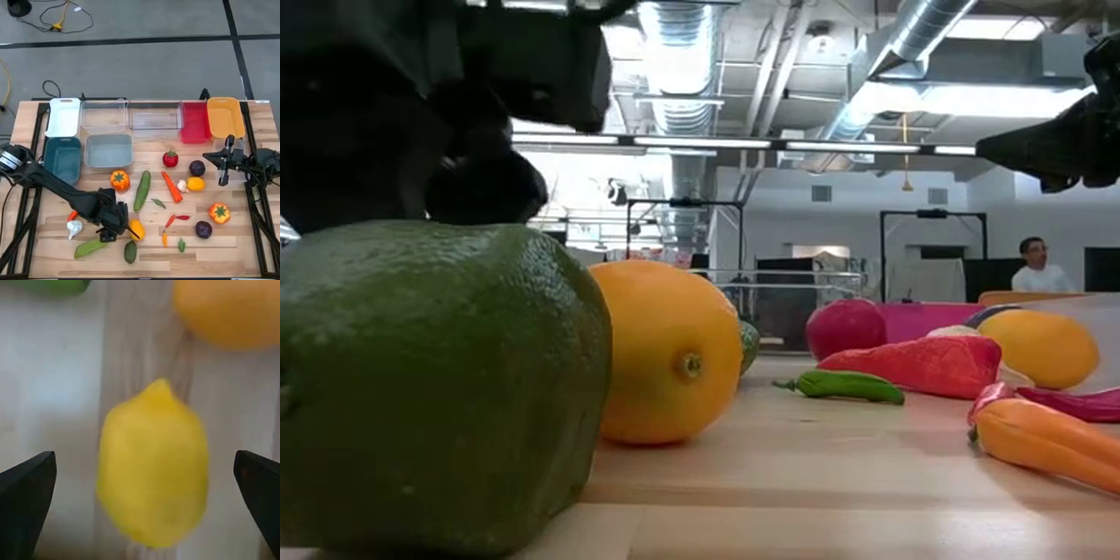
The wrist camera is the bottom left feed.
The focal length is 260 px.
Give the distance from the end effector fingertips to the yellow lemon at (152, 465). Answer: Roughly 0.004 m.
